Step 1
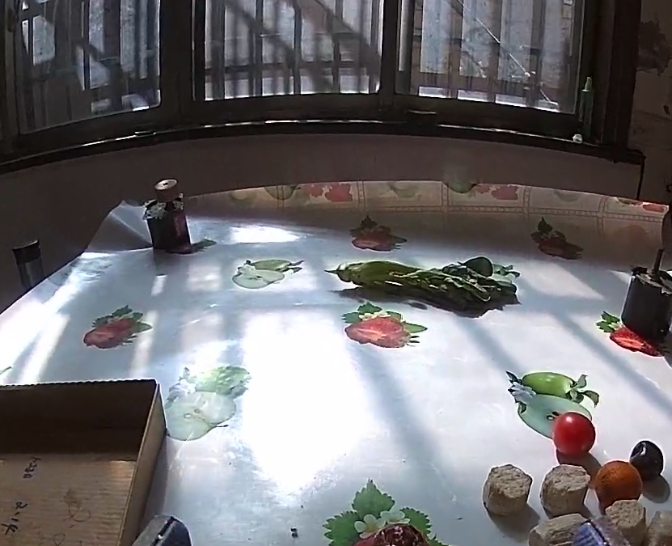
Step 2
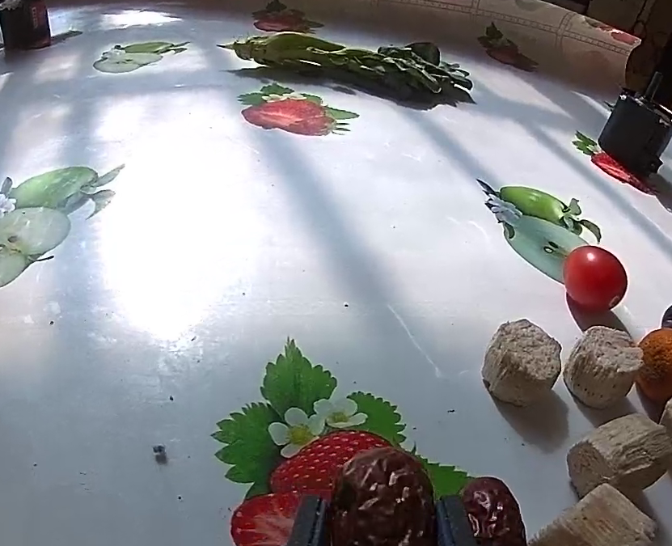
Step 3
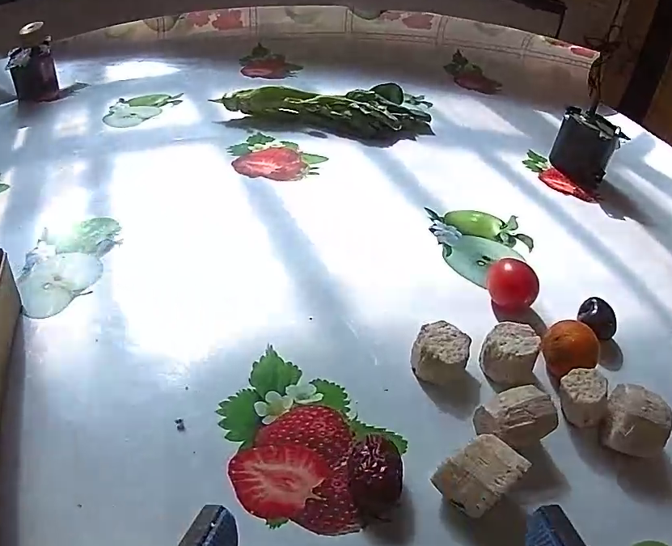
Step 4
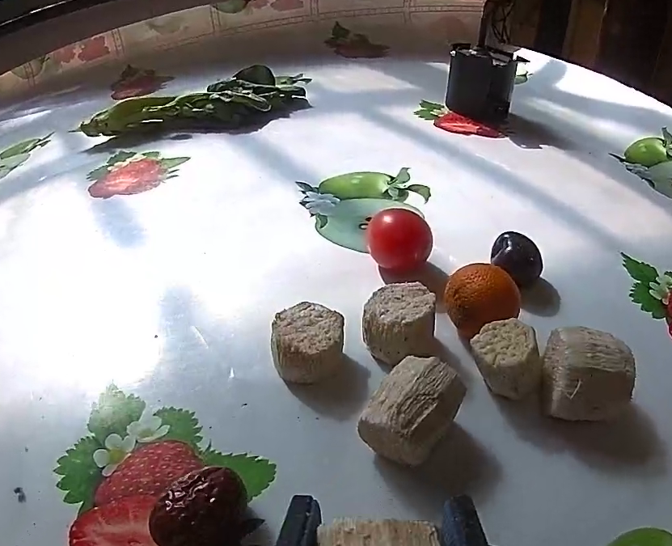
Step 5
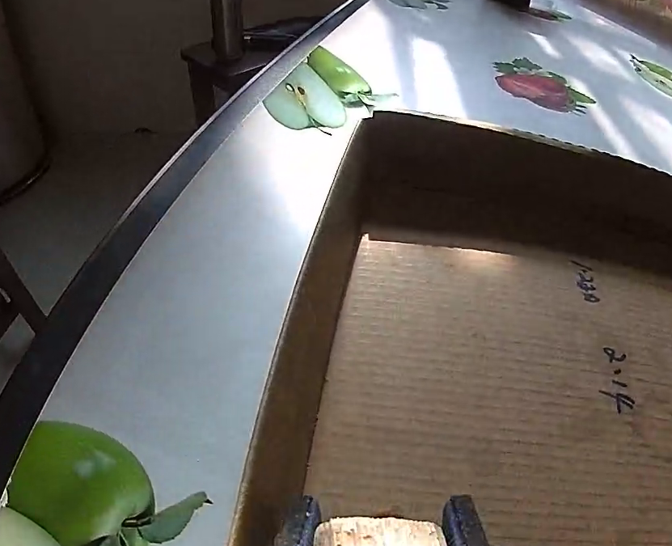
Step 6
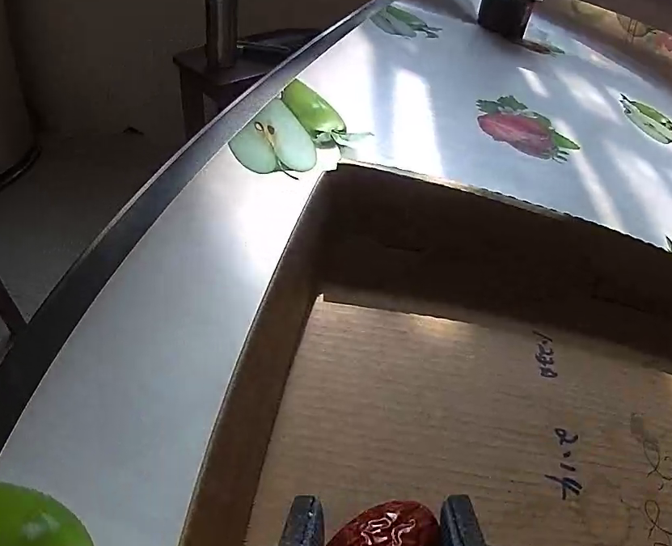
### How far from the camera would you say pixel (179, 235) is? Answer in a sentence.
The depth is 0.183 metres.

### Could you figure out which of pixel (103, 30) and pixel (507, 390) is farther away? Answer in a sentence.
Pixel (103, 30) sits farther back.

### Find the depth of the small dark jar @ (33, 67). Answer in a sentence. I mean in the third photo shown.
It's about 0.467 metres away.

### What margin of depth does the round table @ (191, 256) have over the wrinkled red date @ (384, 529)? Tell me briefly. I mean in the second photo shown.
About 0.095 metres.

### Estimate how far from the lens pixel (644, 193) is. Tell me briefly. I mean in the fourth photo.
About 0.302 metres.

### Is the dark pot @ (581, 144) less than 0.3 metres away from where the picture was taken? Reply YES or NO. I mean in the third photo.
NO.

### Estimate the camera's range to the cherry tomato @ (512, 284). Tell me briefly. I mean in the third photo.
Estimated at 0.250 metres.

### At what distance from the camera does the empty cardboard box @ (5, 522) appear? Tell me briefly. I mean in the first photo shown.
Somewhere near 0.220 metres.

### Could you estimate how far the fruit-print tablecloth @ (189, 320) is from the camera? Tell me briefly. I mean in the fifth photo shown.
Approximately 0.156 metres.

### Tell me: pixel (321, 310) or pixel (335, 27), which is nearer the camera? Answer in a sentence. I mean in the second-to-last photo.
I'd say pixel (321, 310).

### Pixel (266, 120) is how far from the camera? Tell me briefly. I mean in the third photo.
Estimated at 0.428 metres.

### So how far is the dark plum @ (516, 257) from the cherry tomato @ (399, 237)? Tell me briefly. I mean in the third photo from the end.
About 0.051 metres, straight-line.

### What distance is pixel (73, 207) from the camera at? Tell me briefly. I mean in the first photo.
1.313 metres.

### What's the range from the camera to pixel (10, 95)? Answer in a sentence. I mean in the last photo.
The camera is 1.338 metres from pixel (10, 95).

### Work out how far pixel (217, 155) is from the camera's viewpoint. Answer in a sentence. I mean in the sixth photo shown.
The depth is 0.209 metres.

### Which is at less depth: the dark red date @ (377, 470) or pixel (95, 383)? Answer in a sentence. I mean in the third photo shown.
I'd say the dark red date @ (377, 470).

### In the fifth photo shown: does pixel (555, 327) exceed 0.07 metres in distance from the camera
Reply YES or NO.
YES.

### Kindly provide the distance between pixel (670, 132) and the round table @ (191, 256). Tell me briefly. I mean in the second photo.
Just about 0.370 metres.

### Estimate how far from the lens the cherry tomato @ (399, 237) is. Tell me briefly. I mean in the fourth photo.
Roughly 0.208 metres.

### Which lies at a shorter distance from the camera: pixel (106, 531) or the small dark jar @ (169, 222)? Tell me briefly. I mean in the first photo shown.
Going with pixel (106, 531).

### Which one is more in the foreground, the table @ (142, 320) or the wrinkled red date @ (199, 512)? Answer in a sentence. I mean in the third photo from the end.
The wrinkled red date sits closer.

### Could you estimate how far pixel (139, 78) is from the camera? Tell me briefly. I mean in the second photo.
Estimated at 0.329 metres.

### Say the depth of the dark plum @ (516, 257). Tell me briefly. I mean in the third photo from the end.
Approximately 0.205 metres.

